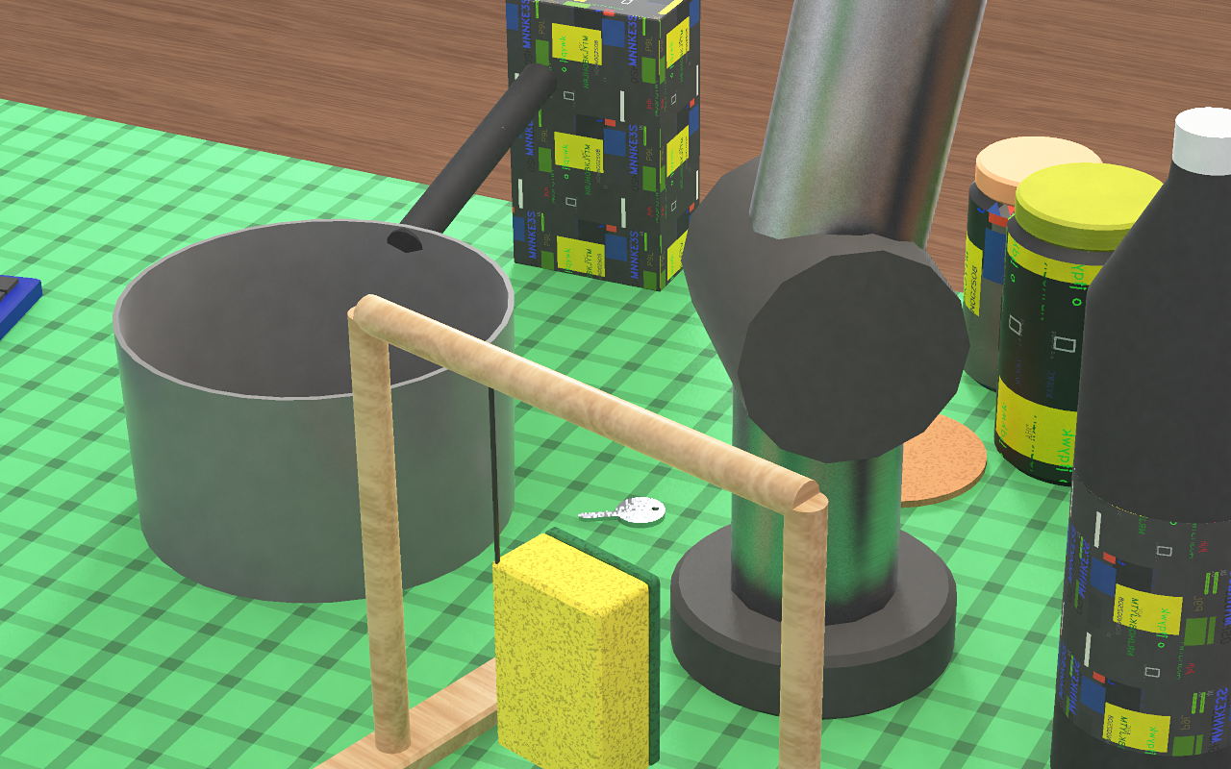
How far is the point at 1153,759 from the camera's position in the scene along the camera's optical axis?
1173 mm

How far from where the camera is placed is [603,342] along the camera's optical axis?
1.59 meters

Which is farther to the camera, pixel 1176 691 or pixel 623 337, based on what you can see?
pixel 623 337

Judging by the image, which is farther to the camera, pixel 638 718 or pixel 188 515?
pixel 188 515

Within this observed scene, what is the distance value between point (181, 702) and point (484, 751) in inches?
5.81

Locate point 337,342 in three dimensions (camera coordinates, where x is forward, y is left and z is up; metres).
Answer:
(1.503, 0.151, 0.023)

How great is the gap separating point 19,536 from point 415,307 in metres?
0.24

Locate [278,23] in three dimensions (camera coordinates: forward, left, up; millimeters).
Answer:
(3920, 477, 511)

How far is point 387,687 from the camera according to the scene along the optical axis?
120.8 centimetres

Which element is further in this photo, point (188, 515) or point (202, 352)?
point (202, 352)

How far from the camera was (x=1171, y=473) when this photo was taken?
1.11m

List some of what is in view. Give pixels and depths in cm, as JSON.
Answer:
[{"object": "pot", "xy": [287, 334], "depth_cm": 149.6}]

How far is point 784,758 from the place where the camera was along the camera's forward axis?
104.3 centimetres

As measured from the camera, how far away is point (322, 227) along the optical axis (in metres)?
1.47

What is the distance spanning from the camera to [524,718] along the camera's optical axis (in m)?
1.16

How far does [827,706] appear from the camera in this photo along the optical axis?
49.48 inches

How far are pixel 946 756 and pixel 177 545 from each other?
397 mm

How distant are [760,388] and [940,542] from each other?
25.0 cm
